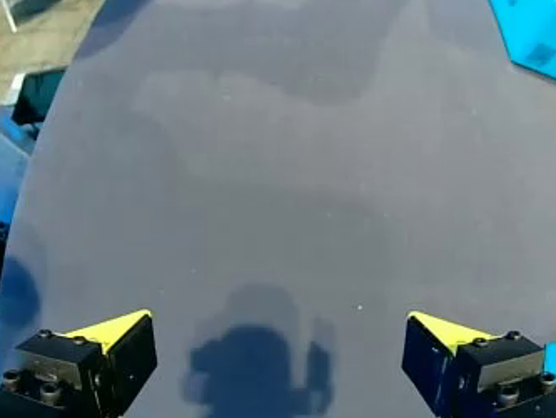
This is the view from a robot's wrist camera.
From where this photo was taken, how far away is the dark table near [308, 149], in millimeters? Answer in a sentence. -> It's about 368 mm away.
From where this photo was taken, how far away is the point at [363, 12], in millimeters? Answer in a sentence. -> It's about 432 mm away.
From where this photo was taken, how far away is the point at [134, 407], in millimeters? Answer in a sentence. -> It's about 287 mm away.
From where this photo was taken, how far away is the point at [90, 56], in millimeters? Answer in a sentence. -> It's about 400 mm away.
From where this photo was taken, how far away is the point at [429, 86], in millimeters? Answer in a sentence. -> It's about 399 mm away.
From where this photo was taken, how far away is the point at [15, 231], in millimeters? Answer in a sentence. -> It's about 330 mm away.
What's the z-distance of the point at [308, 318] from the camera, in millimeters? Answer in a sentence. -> The depth is 319 mm.
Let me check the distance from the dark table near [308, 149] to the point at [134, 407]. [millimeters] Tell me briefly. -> Just about 322 mm.
